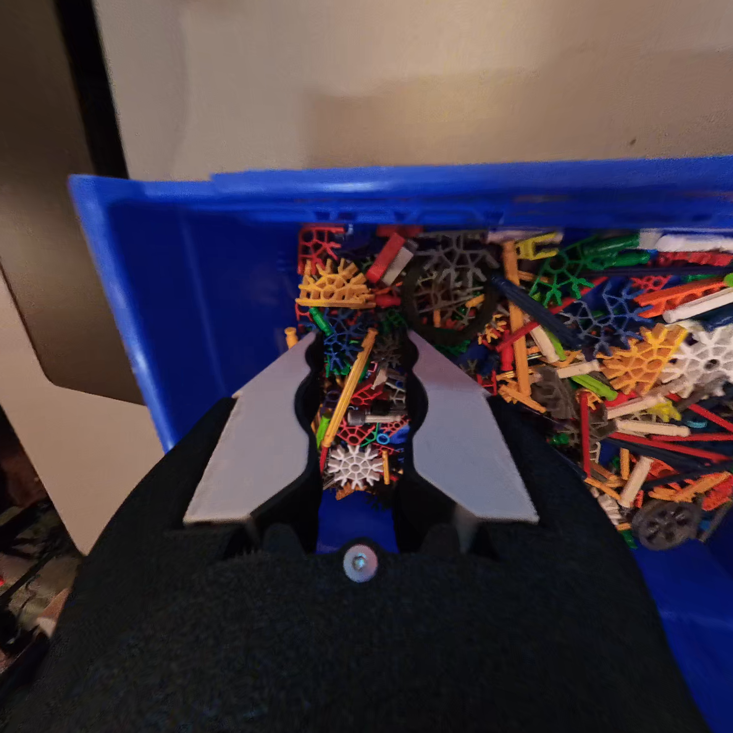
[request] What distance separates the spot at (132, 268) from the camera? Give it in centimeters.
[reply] Around 8.2 cm.
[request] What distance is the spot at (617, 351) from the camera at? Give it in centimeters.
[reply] Around 14.8 cm.
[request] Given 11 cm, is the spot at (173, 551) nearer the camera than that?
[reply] Yes.
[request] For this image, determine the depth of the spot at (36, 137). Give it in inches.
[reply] Around 6.6 in.
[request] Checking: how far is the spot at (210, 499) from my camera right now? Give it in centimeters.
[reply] Around 6.5 cm.
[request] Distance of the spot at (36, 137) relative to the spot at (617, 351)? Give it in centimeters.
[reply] Around 32.3 cm.
